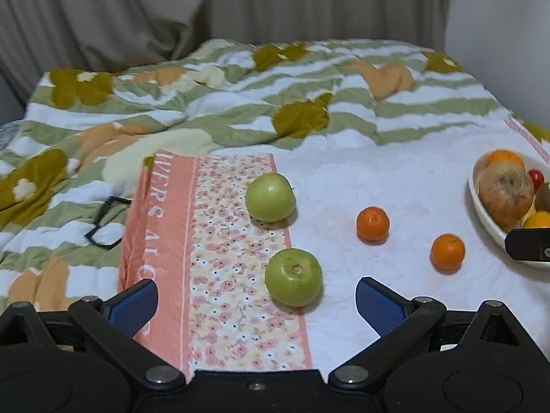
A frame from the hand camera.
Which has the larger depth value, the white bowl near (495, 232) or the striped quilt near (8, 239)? The striped quilt
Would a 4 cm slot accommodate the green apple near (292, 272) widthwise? No
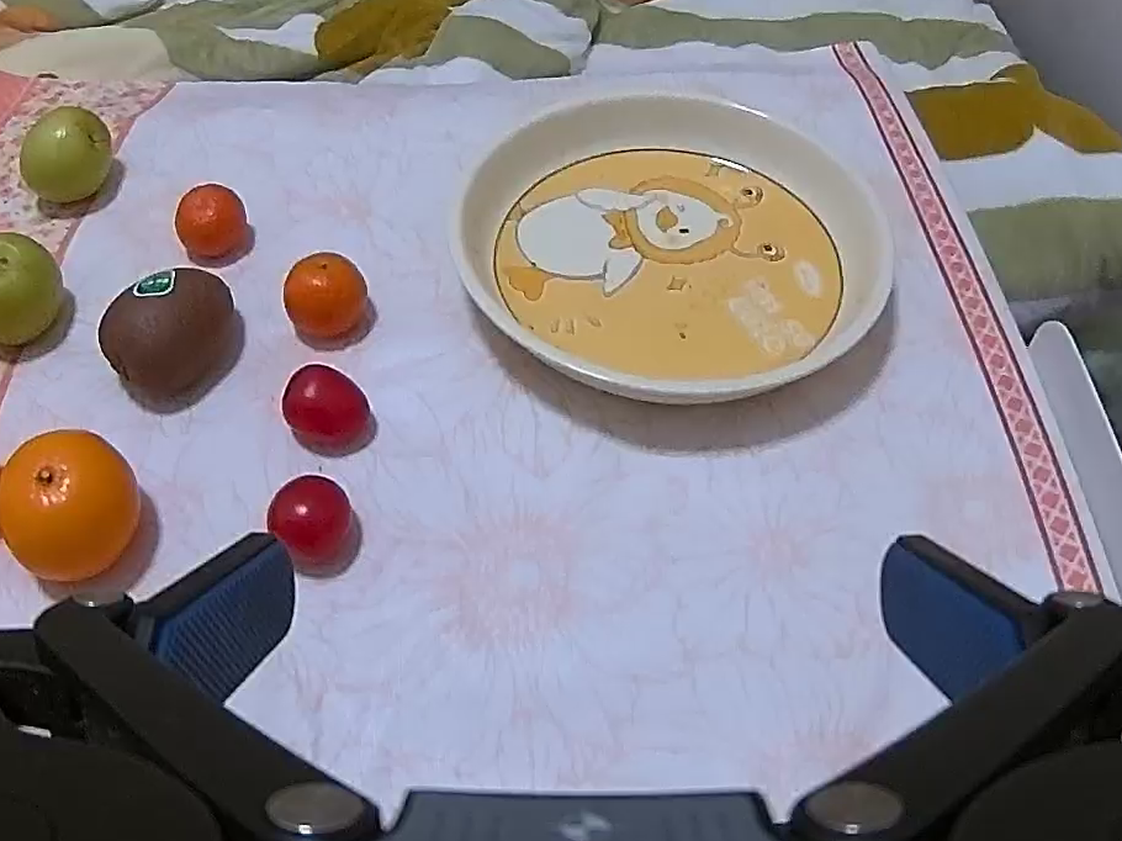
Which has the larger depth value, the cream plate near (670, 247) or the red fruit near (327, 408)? The cream plate
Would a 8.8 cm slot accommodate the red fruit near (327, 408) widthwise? Yes
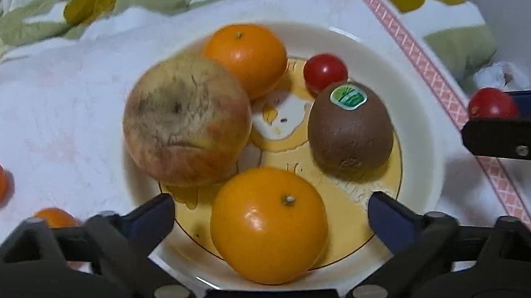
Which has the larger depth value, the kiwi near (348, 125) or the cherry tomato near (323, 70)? The cherry tomato
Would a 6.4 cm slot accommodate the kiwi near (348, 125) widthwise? Yes
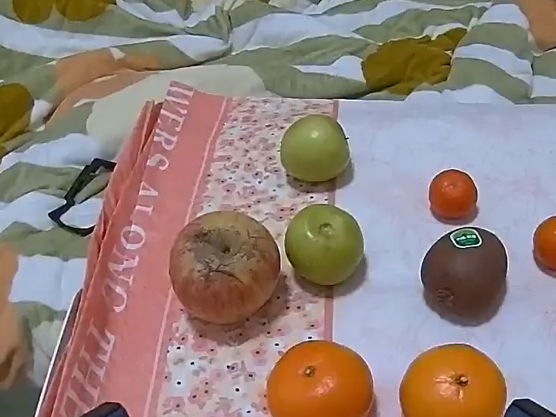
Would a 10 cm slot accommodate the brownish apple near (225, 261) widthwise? Yes
